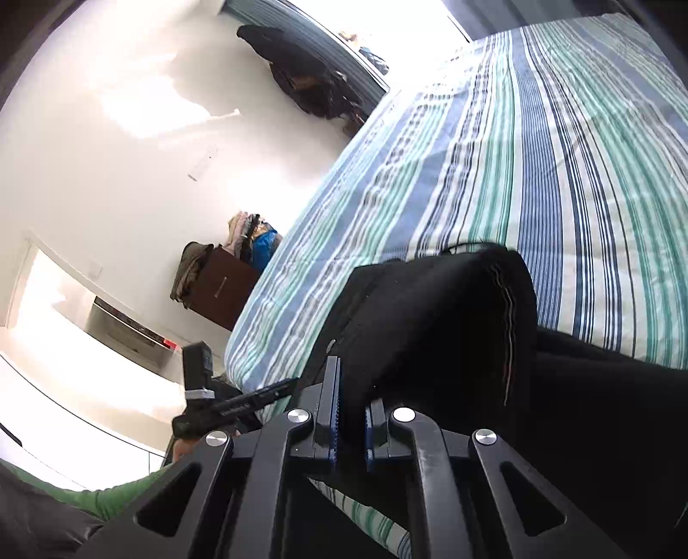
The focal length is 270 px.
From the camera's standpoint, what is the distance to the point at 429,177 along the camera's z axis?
1.380 ft

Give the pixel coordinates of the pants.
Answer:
(434, 322)

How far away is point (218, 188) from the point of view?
5.620 feet

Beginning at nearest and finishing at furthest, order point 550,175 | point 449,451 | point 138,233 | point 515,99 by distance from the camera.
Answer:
point 449,451
point 550,175
point 515,99
point 138,233

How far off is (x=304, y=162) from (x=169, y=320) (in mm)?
1733

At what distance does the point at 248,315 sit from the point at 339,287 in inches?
13.82

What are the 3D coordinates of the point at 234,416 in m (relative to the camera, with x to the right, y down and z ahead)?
(-0.121, 0.129, 0.246)

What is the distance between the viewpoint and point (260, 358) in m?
0.496

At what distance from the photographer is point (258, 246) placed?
1.598m

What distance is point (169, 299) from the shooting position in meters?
1.567

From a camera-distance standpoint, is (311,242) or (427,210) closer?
(427,210)

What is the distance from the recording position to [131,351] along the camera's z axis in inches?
94.13

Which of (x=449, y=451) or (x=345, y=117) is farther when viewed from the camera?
(x=345, y=117)

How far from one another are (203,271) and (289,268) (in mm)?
976

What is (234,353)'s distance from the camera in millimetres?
605

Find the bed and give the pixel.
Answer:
[558,150]

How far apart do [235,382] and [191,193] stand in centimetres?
168.8

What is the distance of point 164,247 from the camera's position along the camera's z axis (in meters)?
1.512

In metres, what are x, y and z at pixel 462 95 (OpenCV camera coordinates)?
(0.316, -0.552, 0.520)
